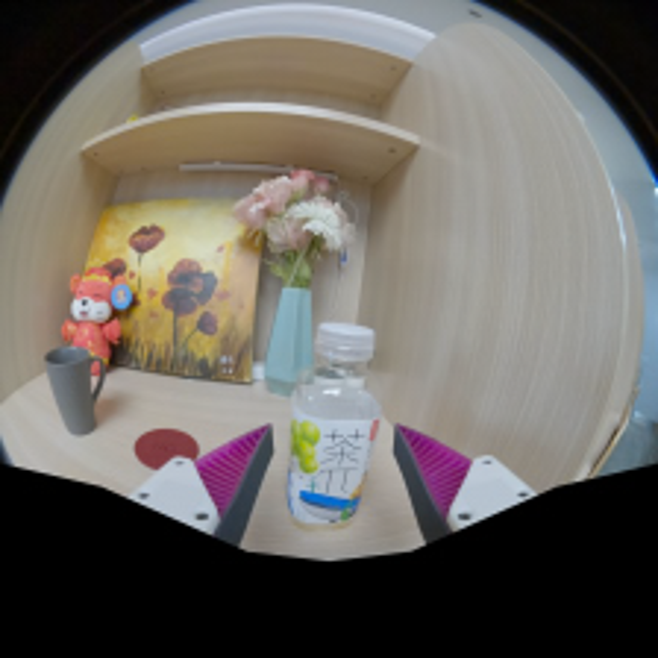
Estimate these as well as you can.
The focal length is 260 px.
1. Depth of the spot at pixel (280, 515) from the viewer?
7.4 inches
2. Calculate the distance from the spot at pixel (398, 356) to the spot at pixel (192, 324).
15.6 inches
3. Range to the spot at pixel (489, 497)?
2.5 inches
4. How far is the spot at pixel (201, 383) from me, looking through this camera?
18.3 inches
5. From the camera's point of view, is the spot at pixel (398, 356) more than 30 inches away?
no
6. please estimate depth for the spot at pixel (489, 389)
8.2 inches
